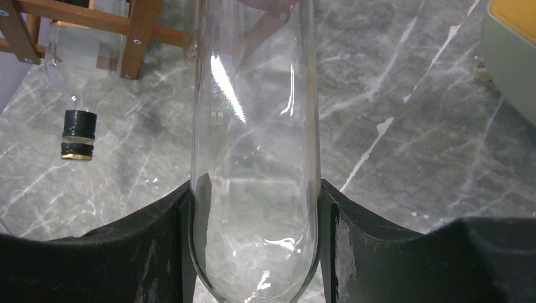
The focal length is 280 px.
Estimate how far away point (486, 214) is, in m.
0.252
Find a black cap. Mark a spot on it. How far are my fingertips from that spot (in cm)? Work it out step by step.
Where the fingertips would meet: at (262, 184), depth ≈ 14.9 cm
Black cap: at (78, 133), depth ≈ 28.5 cm
Forward = object depth - fingertip depth = 28.5 - 14.9 = 13.6 cm
Right of the fingertips ≈ -19.8 cm
Down from the fingertips ≈ -3.6 cm
Distance = sqrt(forward^2 + right^2 + down^2) = sqrt(13.6^2 + (-19.8)^2 + (-3.6)^2) = 24.3 cm
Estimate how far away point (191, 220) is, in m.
0.121
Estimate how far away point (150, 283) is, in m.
0.081
